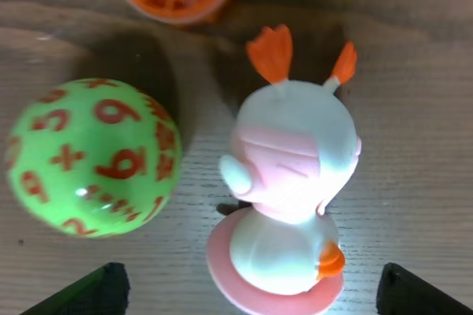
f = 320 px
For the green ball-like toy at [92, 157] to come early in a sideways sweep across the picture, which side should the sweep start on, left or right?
left
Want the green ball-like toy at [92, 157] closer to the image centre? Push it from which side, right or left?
left
